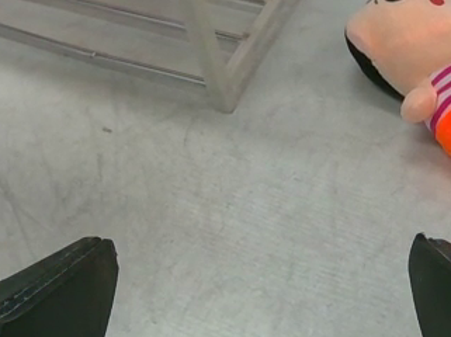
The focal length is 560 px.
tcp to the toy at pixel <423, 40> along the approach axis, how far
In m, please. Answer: 0.257 meters
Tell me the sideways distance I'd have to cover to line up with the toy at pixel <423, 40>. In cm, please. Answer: 12.2 centimeters to the right
